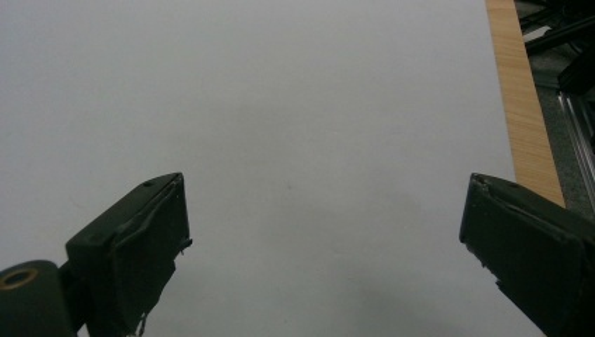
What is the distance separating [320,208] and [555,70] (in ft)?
5.26

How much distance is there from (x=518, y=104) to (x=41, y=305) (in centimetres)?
27.0

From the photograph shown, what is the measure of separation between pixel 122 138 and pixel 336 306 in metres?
0.14

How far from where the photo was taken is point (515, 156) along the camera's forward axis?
192mm

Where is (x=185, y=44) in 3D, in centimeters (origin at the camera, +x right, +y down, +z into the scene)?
(-7.5, -8.4, 20.6)

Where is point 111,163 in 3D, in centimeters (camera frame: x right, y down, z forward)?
(-9.7, -0.2, 15.8)

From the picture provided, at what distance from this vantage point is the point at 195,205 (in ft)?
0.49

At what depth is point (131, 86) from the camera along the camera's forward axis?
7.30 inches

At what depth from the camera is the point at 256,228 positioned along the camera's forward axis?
0.476ft

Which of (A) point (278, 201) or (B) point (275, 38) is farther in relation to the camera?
(B) point (275, 38)

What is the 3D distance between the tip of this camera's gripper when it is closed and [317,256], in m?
0.04

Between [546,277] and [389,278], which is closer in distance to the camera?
[546,277]

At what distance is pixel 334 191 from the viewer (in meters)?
0.16

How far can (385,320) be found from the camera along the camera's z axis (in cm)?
12.8

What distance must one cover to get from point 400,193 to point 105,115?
0.556 ft

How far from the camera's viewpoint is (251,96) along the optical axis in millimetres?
186

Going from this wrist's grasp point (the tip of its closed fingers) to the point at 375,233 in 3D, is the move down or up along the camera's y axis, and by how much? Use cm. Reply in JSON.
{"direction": "down", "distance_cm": 2.5}

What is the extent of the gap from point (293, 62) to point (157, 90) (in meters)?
0.09

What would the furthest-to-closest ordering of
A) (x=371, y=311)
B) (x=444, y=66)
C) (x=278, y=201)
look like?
(x=444, y=66) → (x=278, y=201) → (x=371, y=311)

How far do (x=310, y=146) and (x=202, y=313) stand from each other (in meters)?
0.10

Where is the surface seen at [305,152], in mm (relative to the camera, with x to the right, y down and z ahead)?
(5, -9, 167)

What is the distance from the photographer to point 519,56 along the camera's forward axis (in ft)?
0.81

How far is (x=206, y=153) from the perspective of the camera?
164mm

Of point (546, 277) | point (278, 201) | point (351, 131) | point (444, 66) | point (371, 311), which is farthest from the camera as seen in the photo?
point (444, 66)

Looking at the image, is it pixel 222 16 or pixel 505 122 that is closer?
pixel 505 122

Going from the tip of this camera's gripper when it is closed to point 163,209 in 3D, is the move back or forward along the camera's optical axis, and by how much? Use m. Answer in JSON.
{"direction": "back", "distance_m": 0.037}

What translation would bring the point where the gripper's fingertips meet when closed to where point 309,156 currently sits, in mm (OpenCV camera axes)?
(-2, -13, 54)
